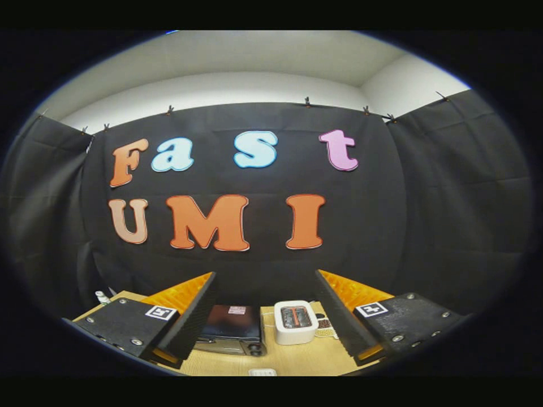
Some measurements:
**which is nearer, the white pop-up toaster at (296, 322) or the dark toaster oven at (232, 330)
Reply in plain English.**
Between the dark toaster oven at (232, 330) and the white pop-up toaster at (296, 322), the nearer to the camera turns out to be the dark toaster oven.

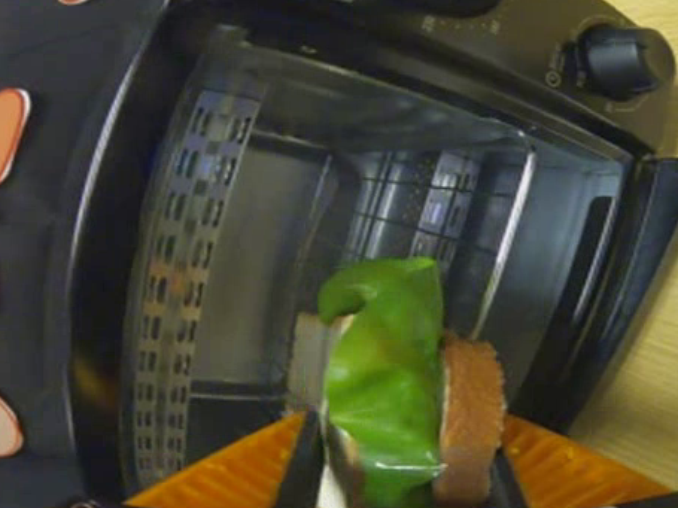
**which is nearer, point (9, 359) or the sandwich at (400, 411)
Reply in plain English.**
Between the sandwich at (400, 411) and point (9, 359), the nearer to the camera turns out to be the sandwich at (400, 411).

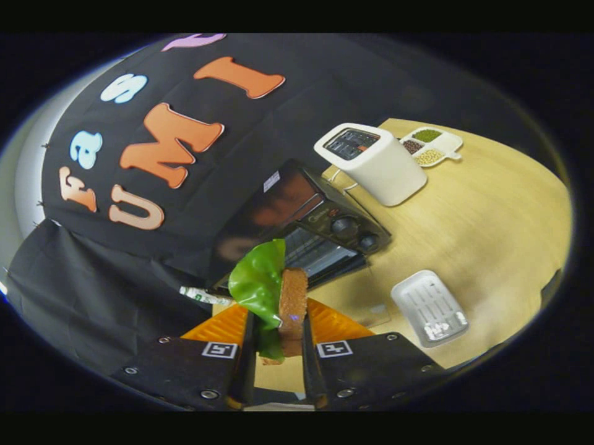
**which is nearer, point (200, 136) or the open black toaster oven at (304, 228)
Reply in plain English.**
Between the open black toaster oven at (304, 228) and point (200, 136), the nearer to the camera turns out to be the open black toaster oven at (304, 228).

